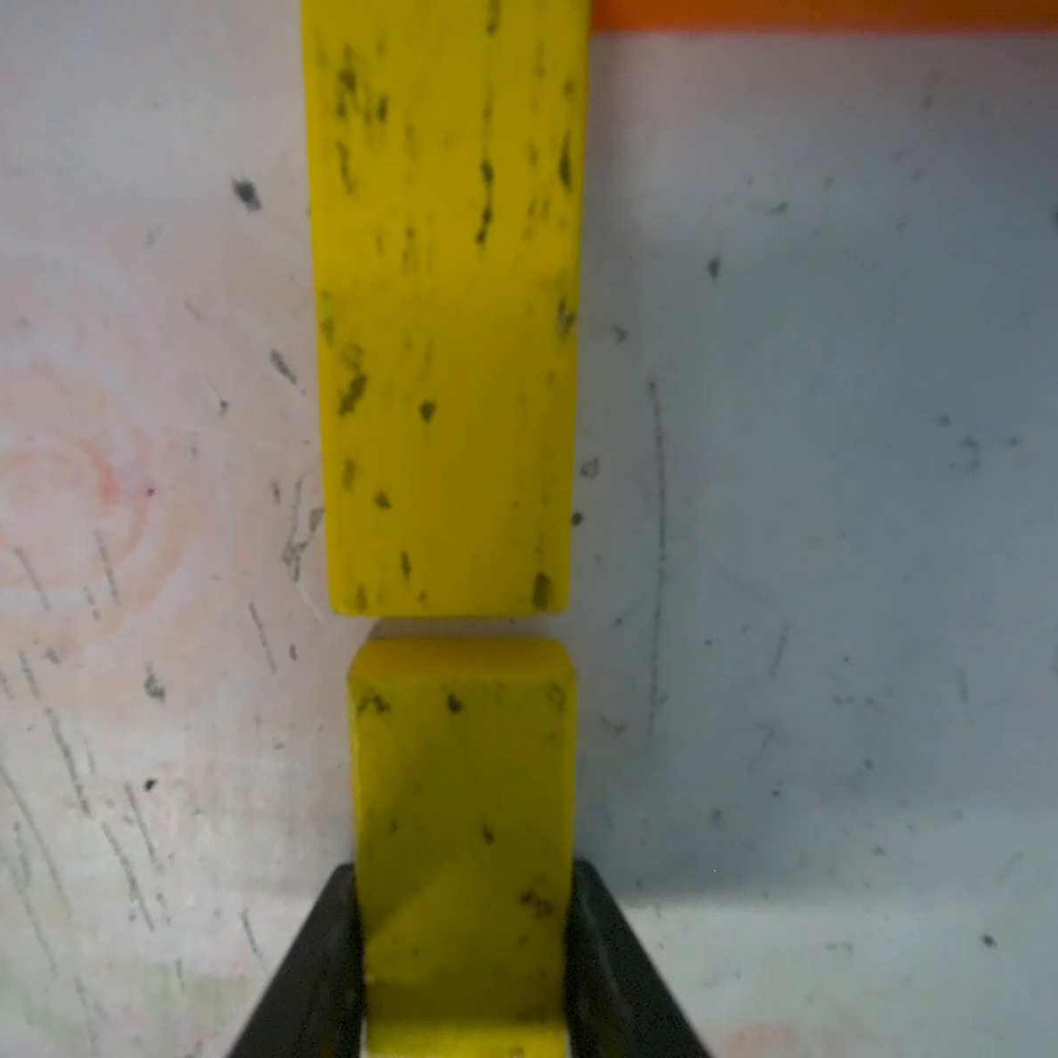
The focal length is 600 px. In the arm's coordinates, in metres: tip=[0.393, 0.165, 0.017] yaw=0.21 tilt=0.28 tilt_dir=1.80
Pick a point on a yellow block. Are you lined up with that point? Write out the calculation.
Yellow block: at (443, 85)
Spot straight below the gripper: (450, 886)
Offset right in the picture ~ -0.001 m
Offset up in the picture ~ 0.099 m
Picture right, in the arm's axes = (cos(yaw), sin(yaw)) = (cos(0.21), sin(0.21)) = (0.978, 0.208)
Picture up, in the arm's axes = (-sin(yaw), cos(yaw)) = (-0.208, 0.978)
Move = offset right * picture right + offset up * picture up = -0.001 * (0.978, 0.208) + 0.099 * (-0.208, 0.978) = (-0.022, 0.097) m
Target = tip + move = (0.393, 0.165) + (-0.022, 0.097) = (0.371, 0.262) m
Distance to move = sqrt((-0.022)**2 + 0.097**2) = 0.099 m
Lined up (within 0.02 m)? 0.099 >= 0.02, so no
